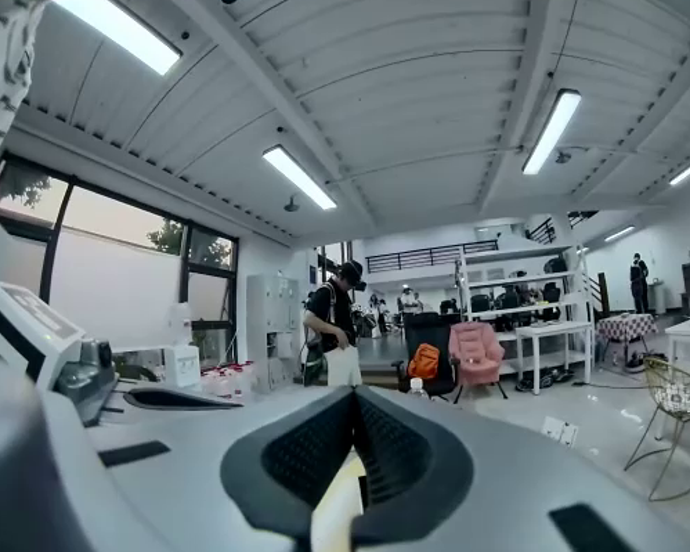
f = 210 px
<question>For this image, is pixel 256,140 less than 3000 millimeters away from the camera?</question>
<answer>yes</answer>
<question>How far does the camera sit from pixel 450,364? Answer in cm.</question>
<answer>That's 189.0 centimeters.</answer>
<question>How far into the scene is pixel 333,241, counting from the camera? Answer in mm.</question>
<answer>That's 4218 millimeters.</answer>
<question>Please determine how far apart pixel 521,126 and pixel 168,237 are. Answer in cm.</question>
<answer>Looks like 442.3 centimeters.</answer>
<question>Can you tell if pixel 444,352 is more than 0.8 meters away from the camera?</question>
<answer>yes</answer>
